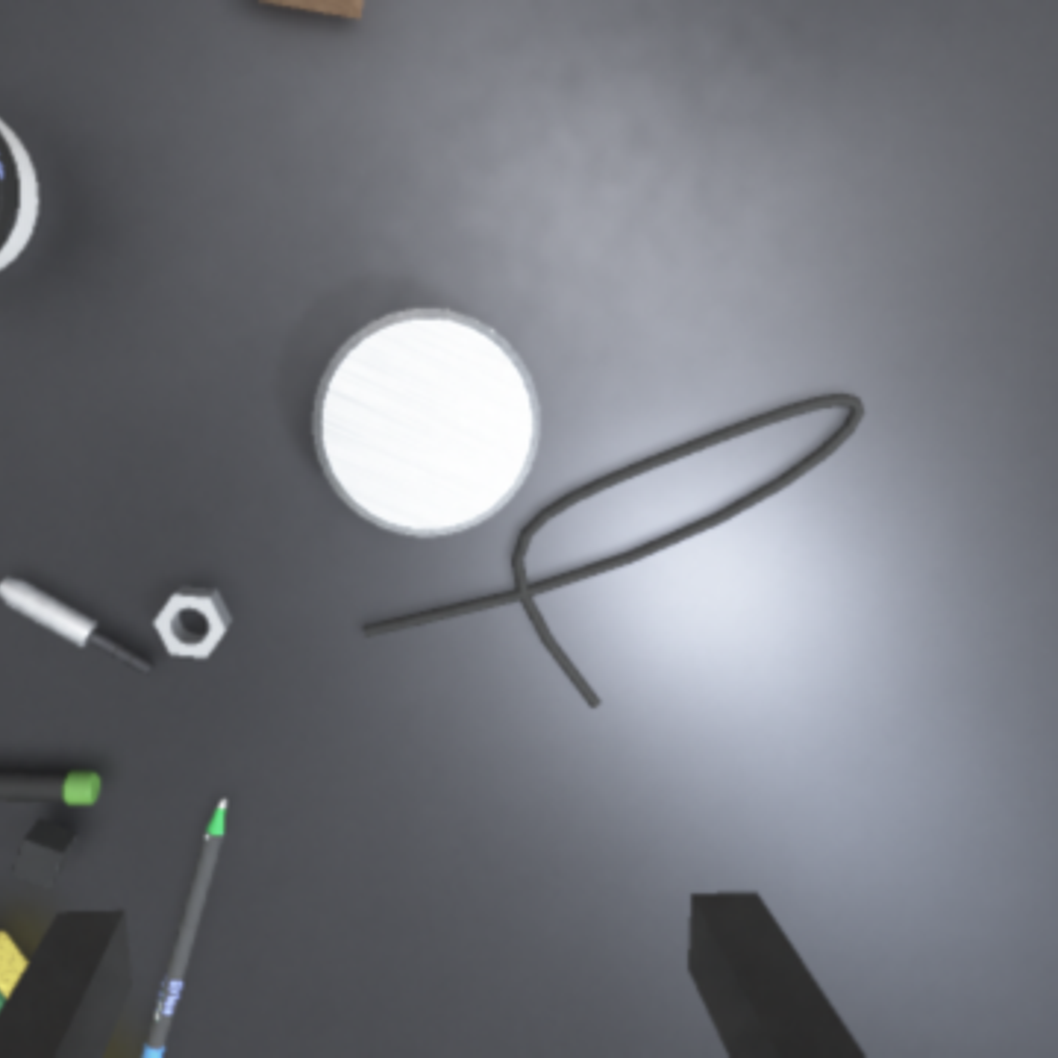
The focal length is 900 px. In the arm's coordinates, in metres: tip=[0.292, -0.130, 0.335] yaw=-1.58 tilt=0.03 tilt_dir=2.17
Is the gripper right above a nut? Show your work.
Nut: pixel (180, 636)
Spot straight below the gripper: (415, 511)
Error right in the picture ≈ -0.100 m
Error up in the picture ≈ -0.058 m
Picture right, in the arm's axes = (cos(yaw), sin(yaw)) = (cos(-1.58), sin(-1.58)) = (-0.009, -1.000)
Picture up, in the arm's axes = (-sin(yaw), cos(yaw)) = (1.000, -0.009)
Move = error right × picture right + error up × picture up = -0.100 × (-0.009, -1.000) + (-0.058) × (1.000, -0.009) = (-0.057, 0.101) m
Target = tip + move = (0.292, -0.130) + (-0.057, 0.101) = (0.235, -0.029) m
Length of the move = √((-0.057)² + 0.101²) = 0.116 m
Lined up (within 0.02 m)? 0.116 ≥ 0.02, so no
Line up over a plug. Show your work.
Plug: pixel (69, 621)
Spot straight below the gripper: (415, 511)
Error right in the picture ≈ -0.146 m
Error up in the picture ≈ -0.049 m
Picture right, in the arm's axes = (cos(yaw), sin(yaw)) = (cos(-1.58), sin(-1.58)) = (-0.009, -1.000)
Picture up, in the arm's axes = (-sin(yaw), cos(yaw)) = (1.000, -0.009)
Move = error right × picture right + error up × picture up = -0.146 × (-0.009, -1.000) + (-0.049) × (1.000, -0.009) = (-0.048, 0.146) m
Target = tip + move = (0.292, -0.130) + (-0.048, 0.146) = (0.244, 0.016) m
Length of the move = √((-0.048)² + 0.146²) = 0.154 m
Already lined up (within 0.02 m)? 0.154 ≥ 0.02, so no
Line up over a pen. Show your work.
Pen: pixel (186, 936)
Spot straight below the gripper: (415, 511)
Error right in the picture ≈ -0.108 m
Error up in the picture ≈ -0.201 m
Picture right, in the arm's axes = (cos(yaw), sin(yaw)) = (cos(-1.58), sin(-1.58)) = (-0.009, -1.000)
Picture up, in the arm's axes = (-sin(yaw), cos(yaw)) = (1.000, -0.009)
Move = error right × picture right + error up × picture up = -0.108 × (-0.009, -1.000) + (-0.201) × (1.000, -0.009) = (-0.200, 0.110) m
Target = tip + move = (0.292, -0.130) + (-0.200, 0.110) = (0.092, -0.020) m
Length of the move = √((-0.200)² + 0.110²) = 0.228 m
Already lined up (within 0.02 m)? 0.228 ≥ 0.02, so no
